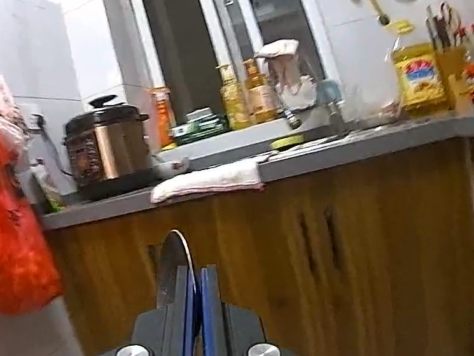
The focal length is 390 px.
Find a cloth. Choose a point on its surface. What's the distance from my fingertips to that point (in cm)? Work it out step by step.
Where the fingertips would meet: pixel (196, 292), depth ≈ 12.9 cm
Cloth: pixel (231, 176), depth ≈ 90.2 cm
Forward = object depth − fingertip depth = 90.2 − 12.9 = 77.3 cm
Right of the fingertips ≈ 8.7 cm
Down from the fingertips ≈ -5.5 cm
Straight-line distance = √(forward² + right² + down²) = √(77.3² + 8.7² + (-5.5)²) = 78.0 cm
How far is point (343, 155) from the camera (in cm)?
82.4
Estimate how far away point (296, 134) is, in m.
1.347
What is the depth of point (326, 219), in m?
0.878
